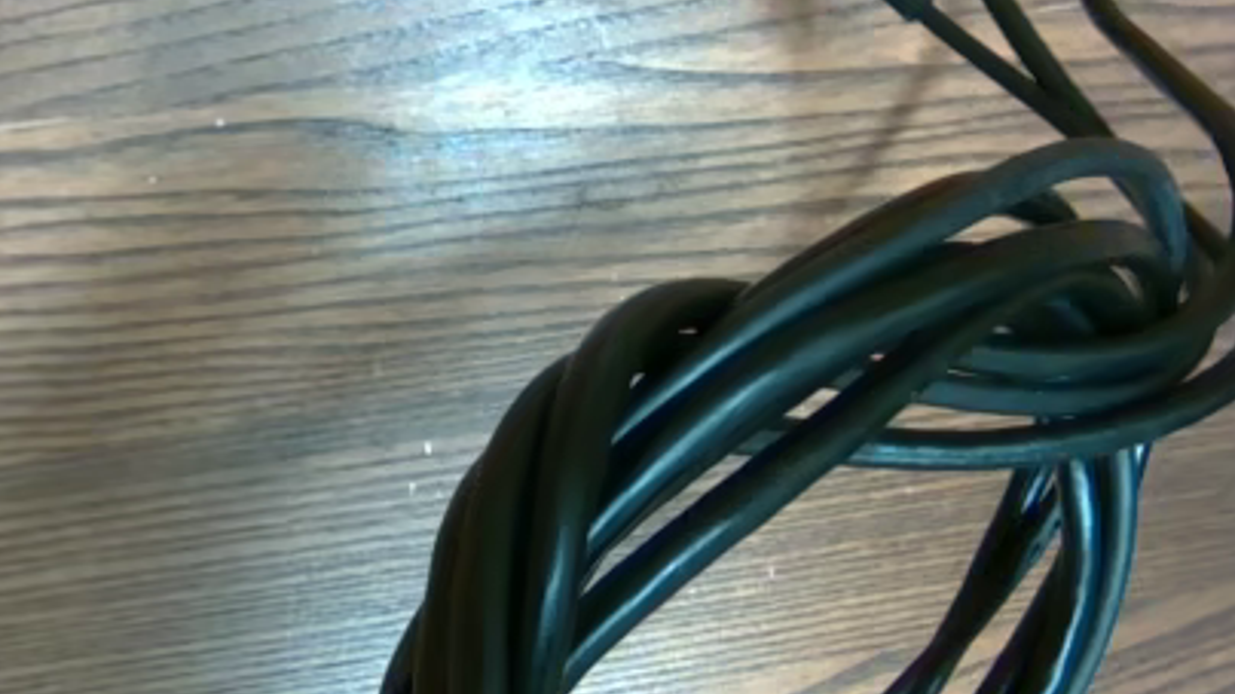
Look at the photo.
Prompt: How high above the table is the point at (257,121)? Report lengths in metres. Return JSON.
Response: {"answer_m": 0.000}

